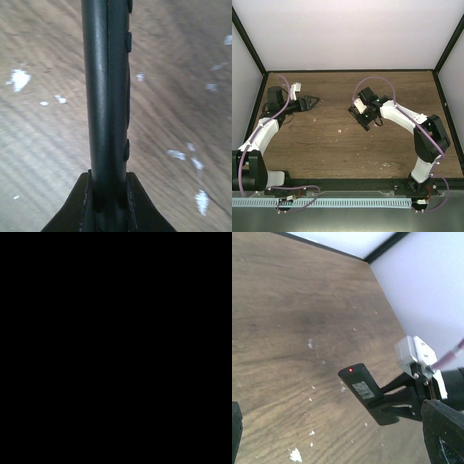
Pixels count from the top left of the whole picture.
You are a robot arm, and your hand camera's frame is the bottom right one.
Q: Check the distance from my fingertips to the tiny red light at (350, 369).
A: Measured at the fingertips, my distance to the tiny red light at (350, 369) is 18.8 cm.
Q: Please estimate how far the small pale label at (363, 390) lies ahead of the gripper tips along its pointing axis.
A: Along the tool axis, the small pale label at (363, 390) sits beyond the tool tip by 17.0 cm.
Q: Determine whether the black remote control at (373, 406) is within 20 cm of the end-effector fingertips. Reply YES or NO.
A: NO
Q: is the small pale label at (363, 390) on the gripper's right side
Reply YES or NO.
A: YES
